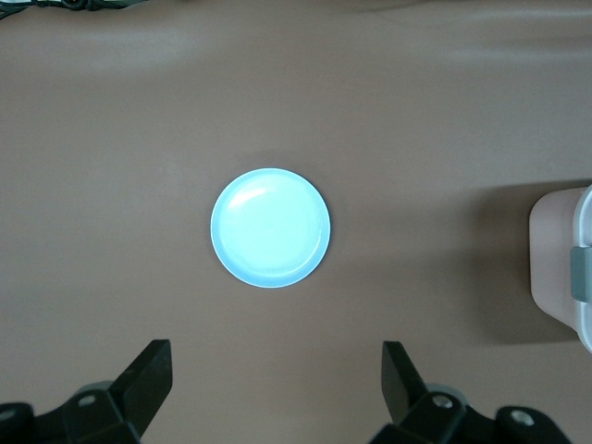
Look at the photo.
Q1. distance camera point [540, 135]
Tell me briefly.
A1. The depth is 552 millimeters.

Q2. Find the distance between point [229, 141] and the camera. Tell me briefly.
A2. About 563 millimeters.

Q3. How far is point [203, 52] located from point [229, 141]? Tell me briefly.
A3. approx 143 millimeters

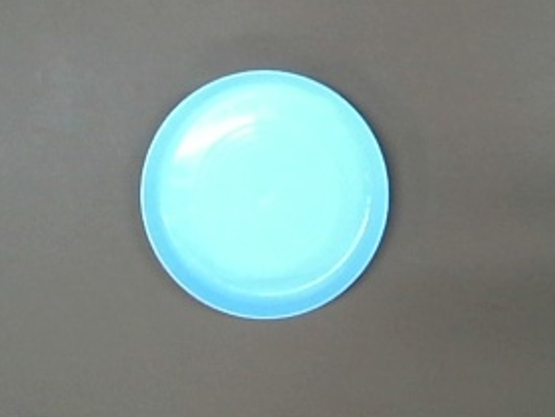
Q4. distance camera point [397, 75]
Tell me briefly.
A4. The depth is 582 millimeters.

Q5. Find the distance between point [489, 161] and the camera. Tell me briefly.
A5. About 580 millimeters.

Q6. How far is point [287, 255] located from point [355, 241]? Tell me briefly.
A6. approx 53 millimeters

